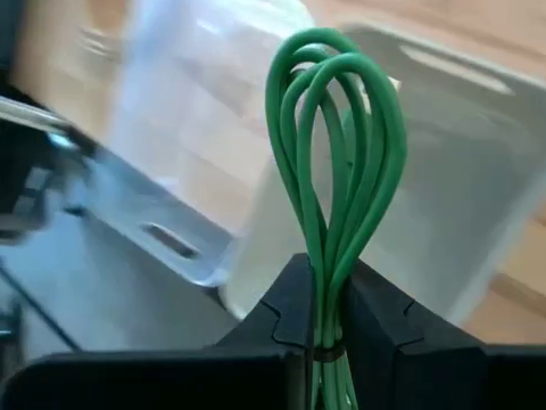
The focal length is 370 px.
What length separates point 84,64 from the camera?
1.402 ft

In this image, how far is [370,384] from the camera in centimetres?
7.1

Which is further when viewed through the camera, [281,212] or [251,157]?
[251,157]

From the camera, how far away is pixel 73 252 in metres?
1.972

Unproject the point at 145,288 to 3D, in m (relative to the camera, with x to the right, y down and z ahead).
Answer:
(-0.588, 0.387, 1.733)

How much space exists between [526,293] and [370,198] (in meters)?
0.217

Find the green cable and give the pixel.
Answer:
(336, 136)

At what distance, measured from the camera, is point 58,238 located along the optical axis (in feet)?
6.643

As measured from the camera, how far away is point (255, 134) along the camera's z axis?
1.064 ft

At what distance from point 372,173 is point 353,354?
4.2cm

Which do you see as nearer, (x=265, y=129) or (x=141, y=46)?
(x=265, y=129)

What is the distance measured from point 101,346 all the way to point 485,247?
7.089ft

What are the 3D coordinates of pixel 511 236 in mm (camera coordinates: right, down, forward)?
(128, 17, 189)

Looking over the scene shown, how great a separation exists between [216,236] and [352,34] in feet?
0.649

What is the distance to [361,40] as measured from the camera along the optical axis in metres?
0.199

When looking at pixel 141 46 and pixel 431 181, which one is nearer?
pixel 431 181

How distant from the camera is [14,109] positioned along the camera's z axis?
17.76 inches

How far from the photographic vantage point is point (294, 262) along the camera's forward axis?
9.8 centimetres
